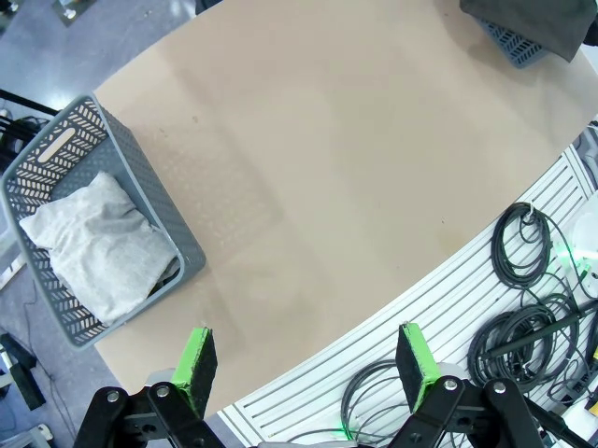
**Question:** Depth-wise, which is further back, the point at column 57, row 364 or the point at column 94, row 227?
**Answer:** point at column 57, row 364

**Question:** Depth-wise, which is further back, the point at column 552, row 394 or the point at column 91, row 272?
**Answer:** point at column 552, row 394

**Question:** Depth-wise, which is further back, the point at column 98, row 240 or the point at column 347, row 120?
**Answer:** point at column 347, row 120

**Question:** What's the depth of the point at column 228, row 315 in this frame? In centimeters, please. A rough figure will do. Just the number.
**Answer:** 49

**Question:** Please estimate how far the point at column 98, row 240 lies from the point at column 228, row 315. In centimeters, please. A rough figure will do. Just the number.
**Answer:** 22

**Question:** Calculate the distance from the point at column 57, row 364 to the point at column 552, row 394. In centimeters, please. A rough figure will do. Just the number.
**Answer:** 211

